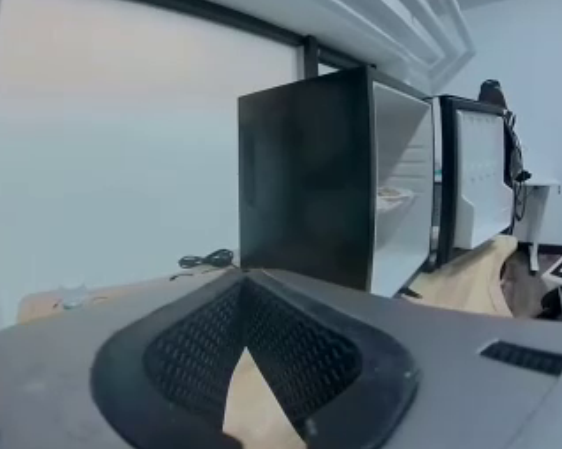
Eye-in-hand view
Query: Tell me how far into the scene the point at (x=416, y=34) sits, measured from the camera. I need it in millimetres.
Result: about 1728 millimetres
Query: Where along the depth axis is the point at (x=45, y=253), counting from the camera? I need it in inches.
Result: about 28.5 inches
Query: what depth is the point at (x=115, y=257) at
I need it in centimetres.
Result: about 90.0 centimetres
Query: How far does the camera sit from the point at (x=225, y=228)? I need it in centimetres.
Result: about 122.0 centimetres
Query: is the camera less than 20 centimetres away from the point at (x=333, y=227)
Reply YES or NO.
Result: NO
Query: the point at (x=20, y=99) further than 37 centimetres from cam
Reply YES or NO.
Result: YES
